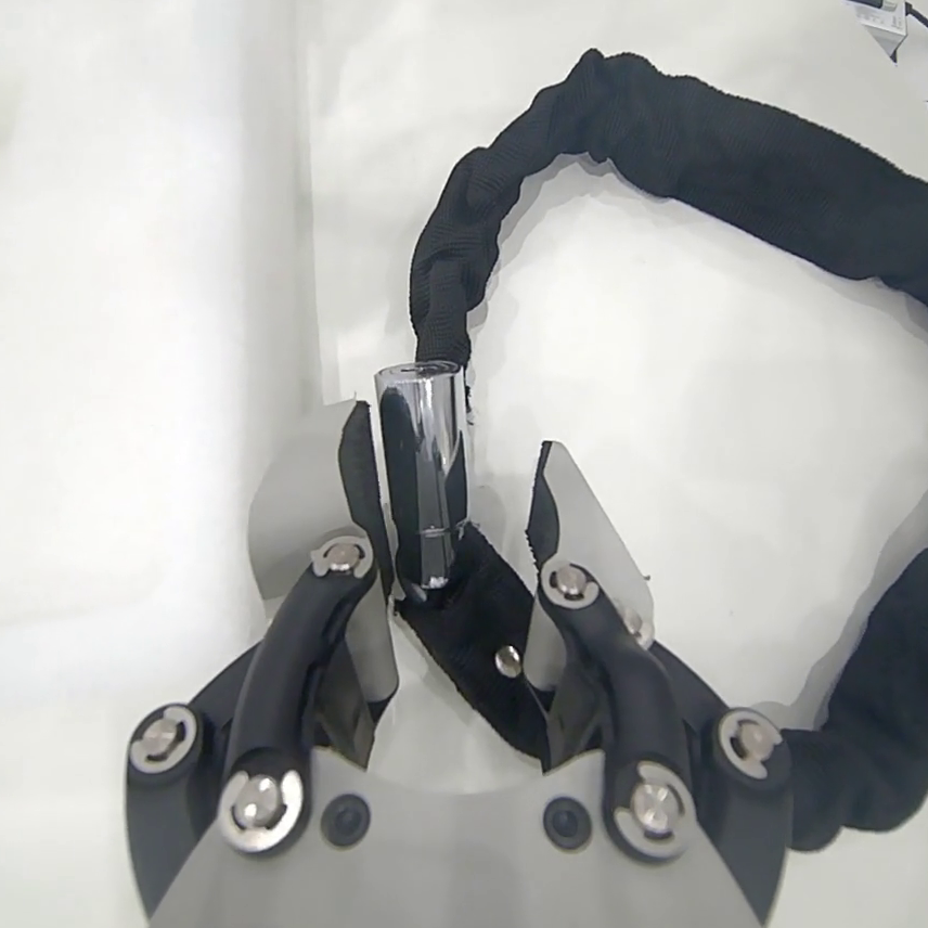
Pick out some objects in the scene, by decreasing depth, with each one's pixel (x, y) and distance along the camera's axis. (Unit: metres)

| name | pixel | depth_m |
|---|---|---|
| small metal ring | [729, 725] | 0.070 |
| small metal ring | [137, 757] | 0.068 |
| small metal ring | [250, 839] | 0.055 |

